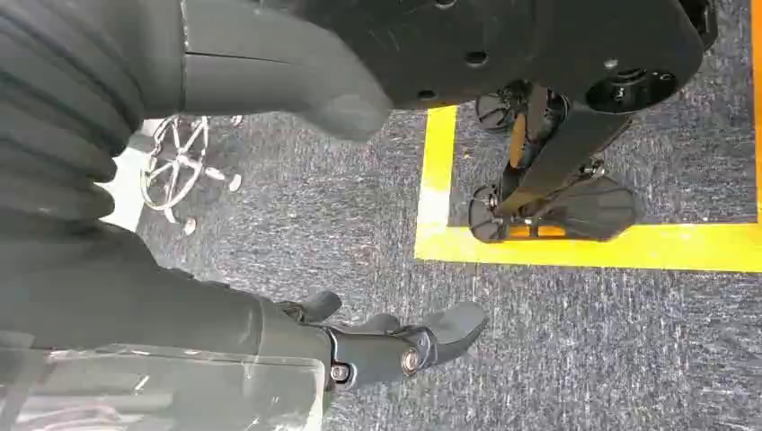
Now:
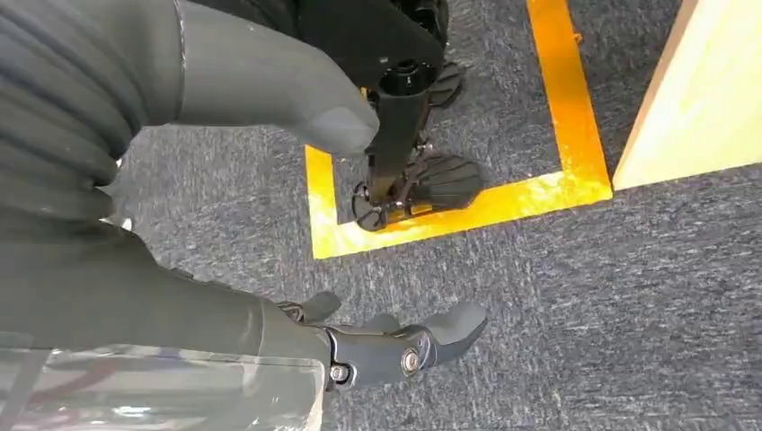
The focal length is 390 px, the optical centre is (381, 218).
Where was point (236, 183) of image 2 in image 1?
[346, 160]
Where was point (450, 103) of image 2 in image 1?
hidden
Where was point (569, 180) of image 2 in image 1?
[760, 238]
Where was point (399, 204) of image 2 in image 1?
[528, 222]
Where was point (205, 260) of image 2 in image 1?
[303, 232]
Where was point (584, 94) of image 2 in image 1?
out of view
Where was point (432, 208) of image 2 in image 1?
[565, 234]
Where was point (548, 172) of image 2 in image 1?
[733, 221]
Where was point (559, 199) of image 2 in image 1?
[742, 259]
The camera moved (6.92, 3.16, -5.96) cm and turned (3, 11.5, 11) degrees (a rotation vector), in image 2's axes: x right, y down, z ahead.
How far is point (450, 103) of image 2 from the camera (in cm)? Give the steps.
Match in image 1: hidden, so can't triangulate
Depth by eye ~ 74.7 cm
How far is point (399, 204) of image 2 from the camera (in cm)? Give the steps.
Match in image 1: (528, 222)
Lens distortion: small
Corrected for the turn = (528, 222) rotated by (-3, -11.5, -11) degrees = (444, 222)
Shift in x = 444 - 399 = 45 px
Pixels from centre = 444 - 381 = 63 px
Depth = (focal length * move right - pixels from centre * move ahead) / shift = (390 * 6.92 - 63 * (-5.96)) / 45 = (2698.8 - (-375.48)) / 45 = 3074.28 / 45 = 68.3 cm
